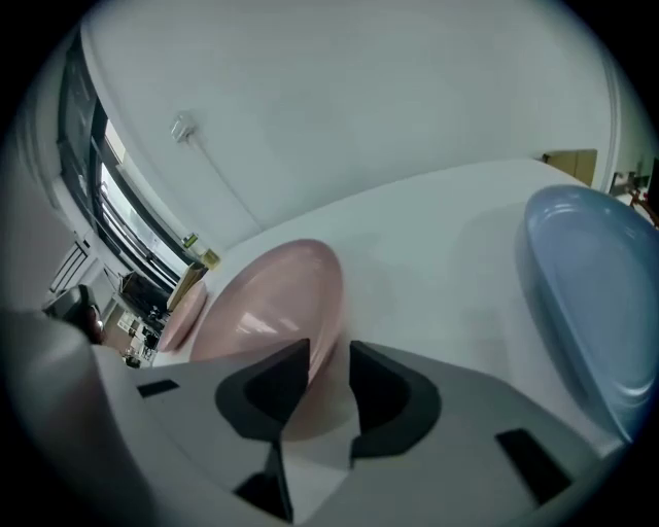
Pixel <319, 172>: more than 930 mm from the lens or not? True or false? false
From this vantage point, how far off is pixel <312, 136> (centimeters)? Somewhere near 34.9 cm.
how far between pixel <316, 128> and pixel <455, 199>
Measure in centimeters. Roughly 37.4 cm.
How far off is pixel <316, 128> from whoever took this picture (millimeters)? Close to 333 mm.
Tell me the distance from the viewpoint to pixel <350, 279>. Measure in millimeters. 197 mm from the camera.
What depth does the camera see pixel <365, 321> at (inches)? Roughly 5.9 in.
